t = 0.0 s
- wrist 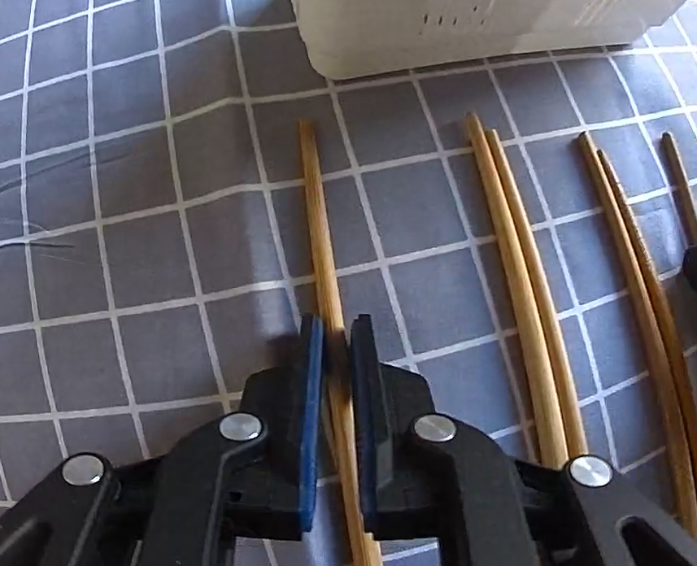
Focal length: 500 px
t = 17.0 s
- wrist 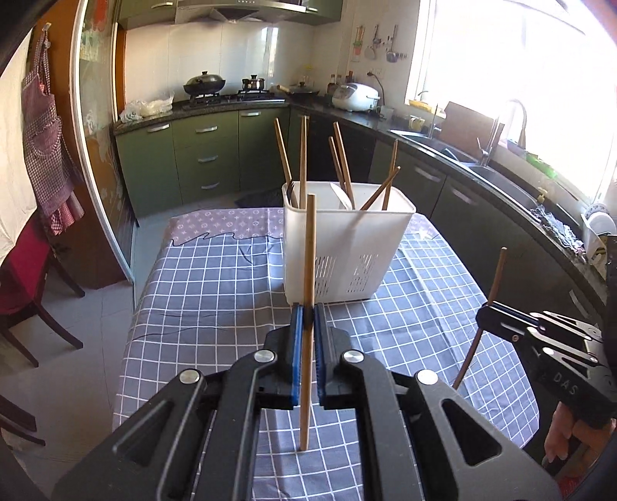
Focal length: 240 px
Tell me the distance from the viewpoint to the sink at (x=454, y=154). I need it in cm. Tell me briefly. Looks like 96.5 centimetres.
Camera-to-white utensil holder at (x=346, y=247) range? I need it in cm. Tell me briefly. Estimated at 25.8 centimetres.
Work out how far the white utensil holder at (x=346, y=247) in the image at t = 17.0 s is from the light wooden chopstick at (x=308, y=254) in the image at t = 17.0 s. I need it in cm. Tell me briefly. 14.0 centimetres or so.
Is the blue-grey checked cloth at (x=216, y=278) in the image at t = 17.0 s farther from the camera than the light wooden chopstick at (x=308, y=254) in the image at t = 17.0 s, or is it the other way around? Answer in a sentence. I'd go with the blue-grey checked cloth.
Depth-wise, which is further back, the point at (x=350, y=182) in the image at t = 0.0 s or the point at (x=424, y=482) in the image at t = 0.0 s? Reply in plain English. Looks like the point at (x=350, y=182) in the image at t = 0.0 s.
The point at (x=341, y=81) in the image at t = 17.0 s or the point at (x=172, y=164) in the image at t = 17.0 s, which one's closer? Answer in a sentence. The point at (x=172, y=164) in the image at t = 17.0 s is nearer.
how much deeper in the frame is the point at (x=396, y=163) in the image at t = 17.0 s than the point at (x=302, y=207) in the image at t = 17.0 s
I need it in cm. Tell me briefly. By about 69.2 centimetres.
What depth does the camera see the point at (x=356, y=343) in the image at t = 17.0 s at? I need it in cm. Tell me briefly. 28.8 centimetres, roughly.
